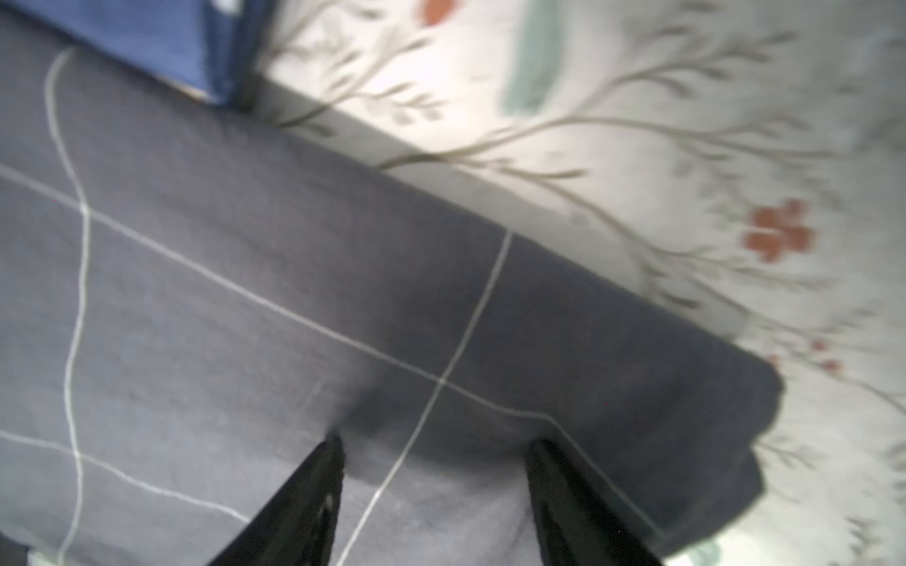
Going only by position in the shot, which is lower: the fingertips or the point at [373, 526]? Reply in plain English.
The point at [373, 526] is lower in the shot.
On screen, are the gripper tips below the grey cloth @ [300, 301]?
Yes.
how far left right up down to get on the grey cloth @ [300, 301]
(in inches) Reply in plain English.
1.5 inches to the left and 1.8 inches up in the tool frame.
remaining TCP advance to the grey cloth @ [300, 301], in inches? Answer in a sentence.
That'd be 0.3 inches.
